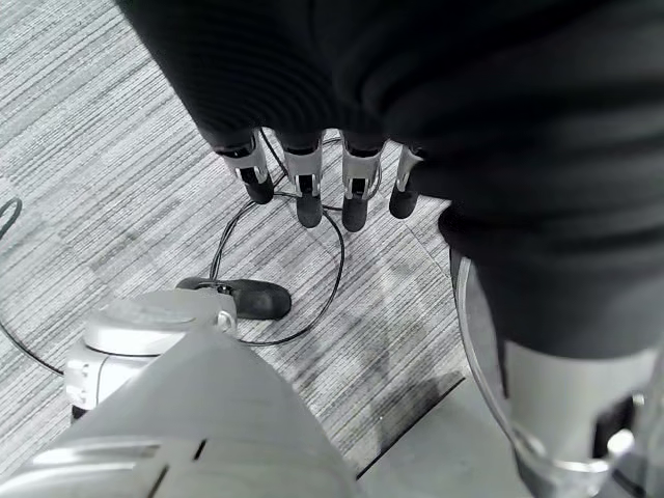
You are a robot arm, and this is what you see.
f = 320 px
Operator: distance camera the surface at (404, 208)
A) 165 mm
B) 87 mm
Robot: A
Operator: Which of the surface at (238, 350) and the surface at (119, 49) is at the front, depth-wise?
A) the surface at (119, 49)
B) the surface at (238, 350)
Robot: B
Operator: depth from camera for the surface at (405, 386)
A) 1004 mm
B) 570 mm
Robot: B
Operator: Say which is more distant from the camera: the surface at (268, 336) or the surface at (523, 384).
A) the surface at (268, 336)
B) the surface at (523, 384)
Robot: A
